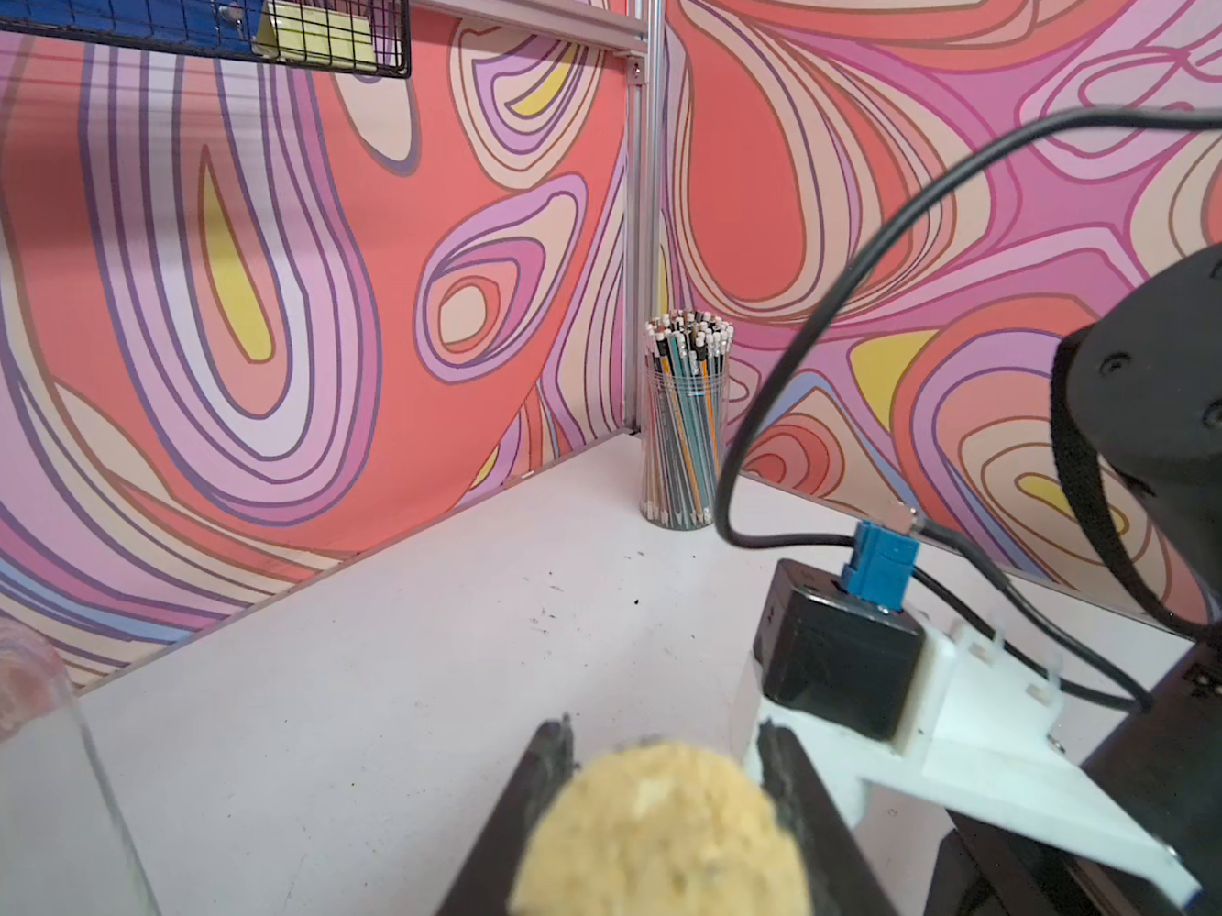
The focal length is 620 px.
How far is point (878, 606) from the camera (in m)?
0.143
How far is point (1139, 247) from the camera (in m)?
0.503
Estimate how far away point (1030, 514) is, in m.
0.607
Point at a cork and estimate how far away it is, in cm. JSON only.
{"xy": [662, 869], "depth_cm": 6.6}
